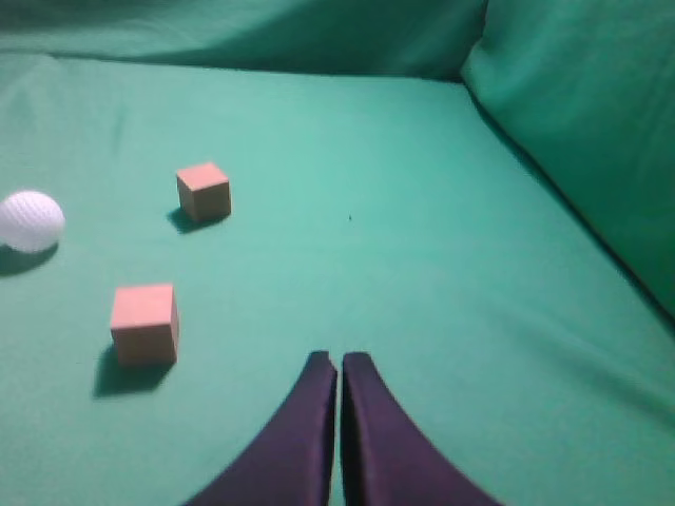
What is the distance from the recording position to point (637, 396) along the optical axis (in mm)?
289

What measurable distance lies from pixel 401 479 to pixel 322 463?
1.2cm

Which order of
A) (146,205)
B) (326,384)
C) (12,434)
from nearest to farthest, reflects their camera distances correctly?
(326,384)
(12,434)
(146,205)

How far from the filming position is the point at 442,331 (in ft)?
1.054

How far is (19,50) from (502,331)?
2.265ft

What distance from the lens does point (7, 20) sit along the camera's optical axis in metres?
0.679

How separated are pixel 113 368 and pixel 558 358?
254 millimetres

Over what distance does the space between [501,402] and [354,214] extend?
0.192 meters

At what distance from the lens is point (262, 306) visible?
1.083ft

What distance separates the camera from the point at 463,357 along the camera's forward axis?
30.6 cm

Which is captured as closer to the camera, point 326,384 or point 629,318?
point 326,384

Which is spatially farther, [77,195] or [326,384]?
[77,195]

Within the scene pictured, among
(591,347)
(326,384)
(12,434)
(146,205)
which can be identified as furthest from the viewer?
(146,205)

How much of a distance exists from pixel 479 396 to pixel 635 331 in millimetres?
123

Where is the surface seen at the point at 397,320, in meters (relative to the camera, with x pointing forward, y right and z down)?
(0.327, 0.036, 0.055)

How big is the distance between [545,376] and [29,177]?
0.420 metres

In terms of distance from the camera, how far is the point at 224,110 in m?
0.570

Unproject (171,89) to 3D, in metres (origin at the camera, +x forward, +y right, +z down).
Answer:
(0.608, -0.197, -0.169)

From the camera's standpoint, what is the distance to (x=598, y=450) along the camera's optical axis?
261 millimetres

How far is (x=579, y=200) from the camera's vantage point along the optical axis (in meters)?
0.433

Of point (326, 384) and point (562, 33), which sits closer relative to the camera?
point (326, 384)

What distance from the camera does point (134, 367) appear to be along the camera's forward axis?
286mm

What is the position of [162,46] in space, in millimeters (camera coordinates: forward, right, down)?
(685, -232, -246)
